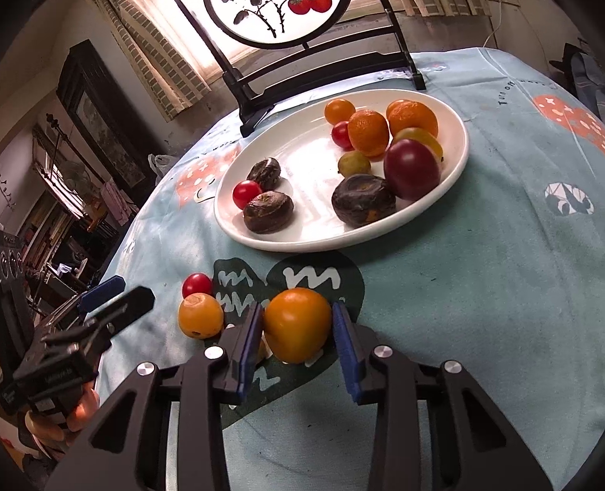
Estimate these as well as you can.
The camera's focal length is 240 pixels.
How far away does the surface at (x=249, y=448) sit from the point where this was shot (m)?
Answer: approximately 0.105 m
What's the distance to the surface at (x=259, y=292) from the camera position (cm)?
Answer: approximately 18.0 cm
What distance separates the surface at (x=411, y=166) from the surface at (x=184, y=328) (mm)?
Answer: approximately 196 mm
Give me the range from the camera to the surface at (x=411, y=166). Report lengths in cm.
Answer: approximately 12.3 cm
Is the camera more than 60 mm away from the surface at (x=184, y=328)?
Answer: yes
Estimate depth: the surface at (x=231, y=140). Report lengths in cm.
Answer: approximately 45.2 cm
